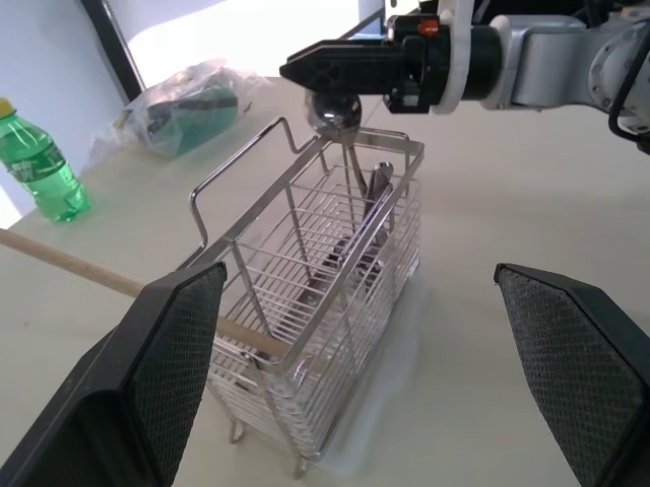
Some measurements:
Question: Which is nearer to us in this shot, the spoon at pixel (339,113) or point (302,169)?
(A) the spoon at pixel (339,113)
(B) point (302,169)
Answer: (A)

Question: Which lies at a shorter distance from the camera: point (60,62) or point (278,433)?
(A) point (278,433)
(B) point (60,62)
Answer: (A)

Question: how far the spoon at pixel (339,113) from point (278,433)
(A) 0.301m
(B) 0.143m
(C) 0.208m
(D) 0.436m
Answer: (C)

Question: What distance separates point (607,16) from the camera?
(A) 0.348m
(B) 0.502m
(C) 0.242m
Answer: (C)

